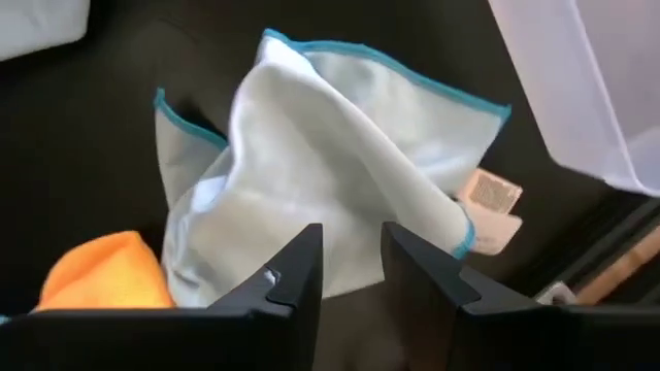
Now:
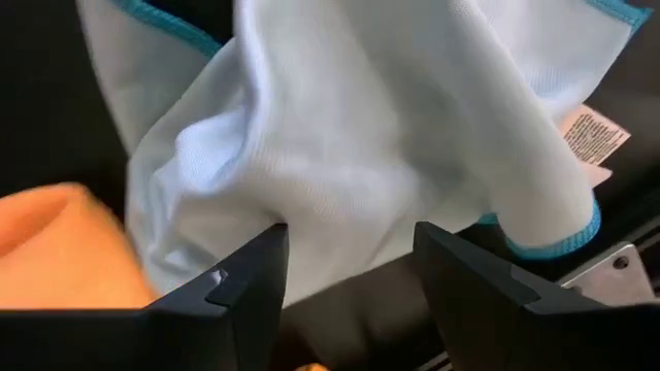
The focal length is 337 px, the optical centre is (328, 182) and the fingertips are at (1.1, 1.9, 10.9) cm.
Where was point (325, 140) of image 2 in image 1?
[283, 185]
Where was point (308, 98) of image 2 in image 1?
[272, 160]
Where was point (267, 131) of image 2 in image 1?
[240, 178]
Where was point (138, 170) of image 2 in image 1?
[174, 217]
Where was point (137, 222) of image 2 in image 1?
[168, 251]
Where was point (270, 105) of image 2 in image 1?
[242, 164]
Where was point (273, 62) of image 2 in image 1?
[246, 142]
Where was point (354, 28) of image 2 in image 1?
[296, 125]
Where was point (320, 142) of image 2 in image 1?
[279, 185]
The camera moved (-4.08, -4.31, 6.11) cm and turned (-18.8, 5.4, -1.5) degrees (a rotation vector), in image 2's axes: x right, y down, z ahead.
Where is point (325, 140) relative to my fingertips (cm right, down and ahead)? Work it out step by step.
Match in image 1: (283, 185)
Lens distortion: small
Without the rotation = (283, 185) rotated by (18.8, -5.4, 1.5) degrees = (248, 68)
Parallax in x = 248 - 325 = -77 px
Pixels from centre = 248 - 328 = -80 px
Depth = (focal length * move right - pixels from centre * move ahead) / parallax = (337 * (-4.08) - (-80) * 6.11) / (-77) = (-1374.96 - (-488.8)) / (-77) = -886.16 / (-77) = 11.5 cm
Right of the camera = (x - centre x) * depth / focal length = (325 - 328) * 11.5 / 337 = -0.1 cm
Down from the camera = (y - centre y) * depth / focal length = (140 - 182) * 11.5 / 337 = -1.4 cm
Offset = (right, down, depth) - fingertips = (-0.1, -1.4, 11.5) - (1.1, 1.9, 10.9) = (-1.2, -3.3, 0.6) cm
If I closed now, would that point be between the fingertips? no
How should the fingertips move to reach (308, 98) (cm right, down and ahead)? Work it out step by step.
Match in image 1: (272, 160)
Lens distortion: small
Without the rotation = (272, 160) rotated by (18.8, -5.4, 1.5) degrees = (235, 38)
Parallax in x = 235 - 308 = -73 px
Pixels from centre = 235 - 328 = -93 px
Depth = (focal length * move right - pixels from centre * move ahead) / parallax = (337 * (-4.08) - (-93) * 6.11) / (-73) = (-1374.96 - (-568.23)) / (-73) = -806.73 / (-73) = 11.1 cm
Right of the camera = (x - centre x) * depth / focal length = (308 - 328) * 11.1 / 337 = -0.7 cm
Down from the camera = (y - centre y) * depth / focal length = (98 - 182) * 11.1 / 337 = -2.8 cm
Offset = (right, down, depth) - fingertips = (-0.7, -2.8, 11.1) - (1.1, 1.9, 10.9) = (-1.8, -4.7, 0.2) cm
If I closed now, would that point be between the fingertips? no
